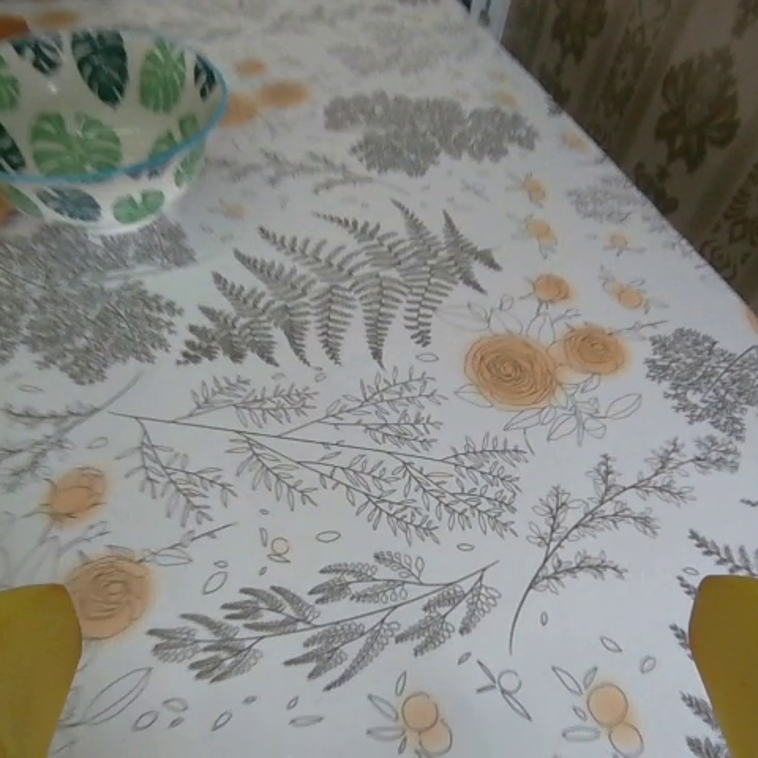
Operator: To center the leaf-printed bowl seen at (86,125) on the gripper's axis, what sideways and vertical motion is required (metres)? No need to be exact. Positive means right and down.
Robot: (-0.15, -0.06)
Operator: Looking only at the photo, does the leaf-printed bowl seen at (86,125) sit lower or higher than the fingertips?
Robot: higher
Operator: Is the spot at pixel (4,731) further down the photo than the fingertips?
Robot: yes
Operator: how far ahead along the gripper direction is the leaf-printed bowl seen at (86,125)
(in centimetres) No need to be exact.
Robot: 27
